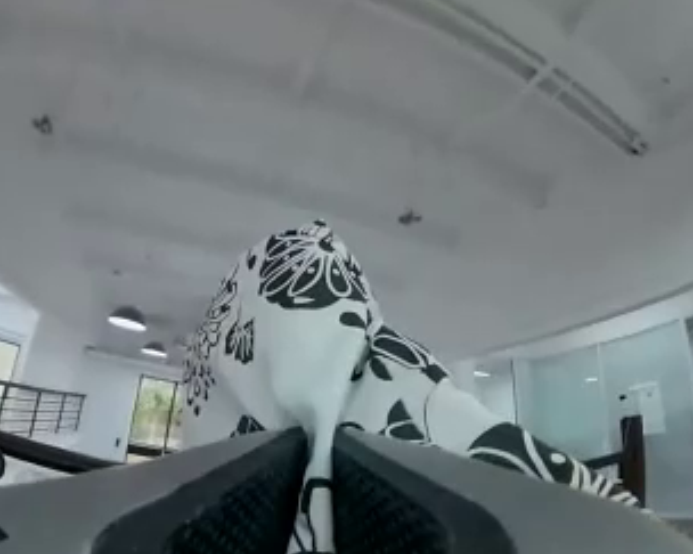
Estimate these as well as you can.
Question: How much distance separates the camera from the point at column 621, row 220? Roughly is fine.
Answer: 2.7 metres

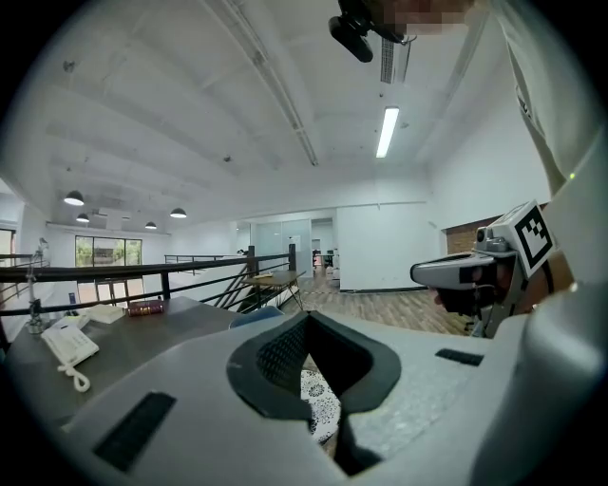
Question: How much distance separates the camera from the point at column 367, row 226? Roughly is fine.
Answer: 3.4 metres

